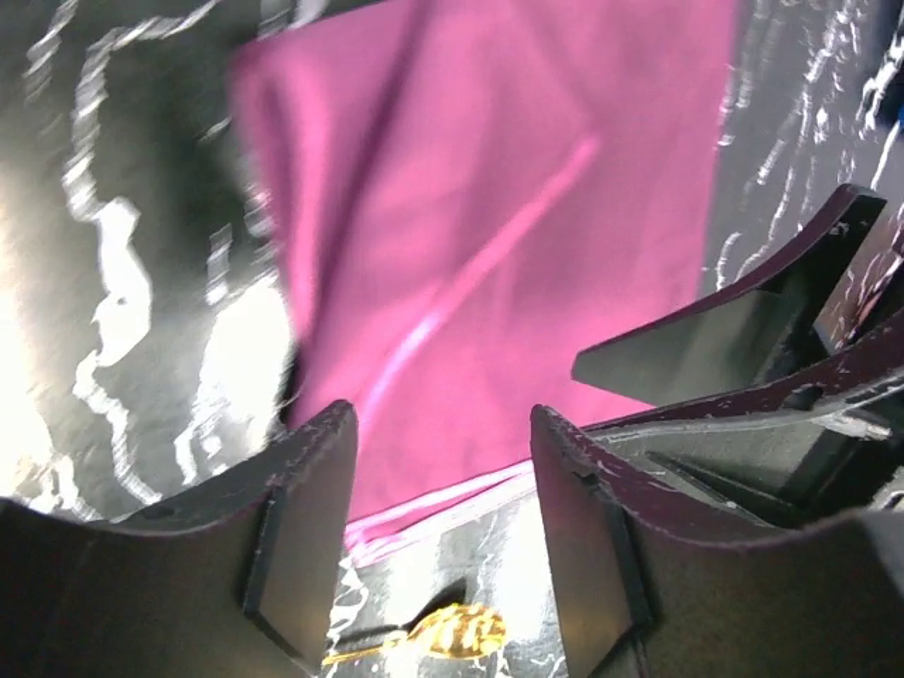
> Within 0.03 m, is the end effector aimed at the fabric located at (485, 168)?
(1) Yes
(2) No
1
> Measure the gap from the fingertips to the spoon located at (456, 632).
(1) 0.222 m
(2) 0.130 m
1
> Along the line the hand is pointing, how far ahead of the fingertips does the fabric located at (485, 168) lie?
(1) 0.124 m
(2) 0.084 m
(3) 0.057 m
1
